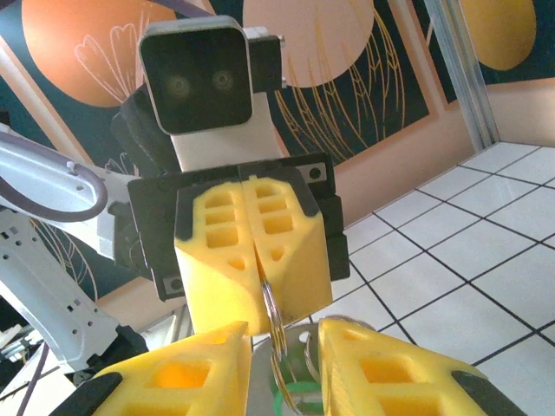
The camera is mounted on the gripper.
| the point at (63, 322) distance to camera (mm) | 386 |
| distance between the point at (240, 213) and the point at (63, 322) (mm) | 371 |
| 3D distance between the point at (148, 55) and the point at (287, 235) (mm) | 90 |
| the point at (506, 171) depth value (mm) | 592 |
